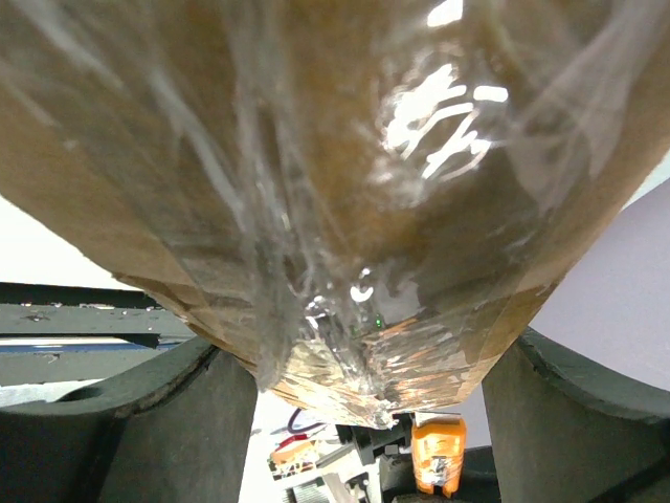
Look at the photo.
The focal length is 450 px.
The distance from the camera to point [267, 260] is 2.4 inches.
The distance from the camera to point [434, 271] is 2.4 inches.
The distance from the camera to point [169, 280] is 2.6 inches.
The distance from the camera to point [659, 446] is 1.9 inches.
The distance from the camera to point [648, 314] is 23.0 inches.
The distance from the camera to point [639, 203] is 24.0 inches.
